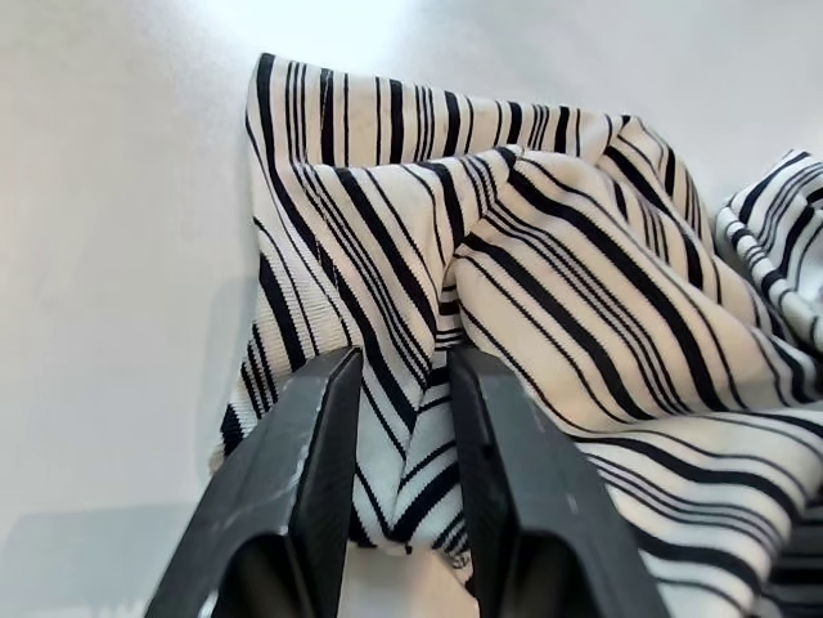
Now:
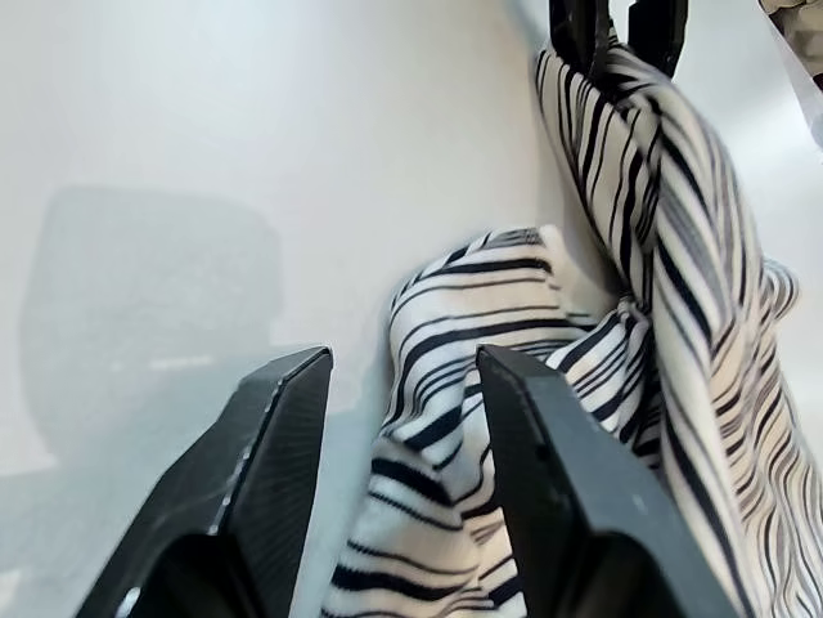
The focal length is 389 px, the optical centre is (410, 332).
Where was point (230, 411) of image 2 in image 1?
on the gripper
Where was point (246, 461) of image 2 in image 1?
on the gripper
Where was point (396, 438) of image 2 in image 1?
moved
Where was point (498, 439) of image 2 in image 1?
on the gripper
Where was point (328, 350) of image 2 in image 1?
on the gripper
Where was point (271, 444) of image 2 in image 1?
on the gripper
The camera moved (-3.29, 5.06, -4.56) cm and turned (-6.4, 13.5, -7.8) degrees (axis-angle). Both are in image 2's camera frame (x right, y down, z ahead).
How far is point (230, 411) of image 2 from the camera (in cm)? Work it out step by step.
In image 1: it moves with the camera, so can't triangulate
Estimated depth ≈ 6.9 cm
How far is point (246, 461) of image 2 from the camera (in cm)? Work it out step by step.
In image 1: it moves with the camera, so can't triangulate
Estimated depth ≈ 6.0 cm
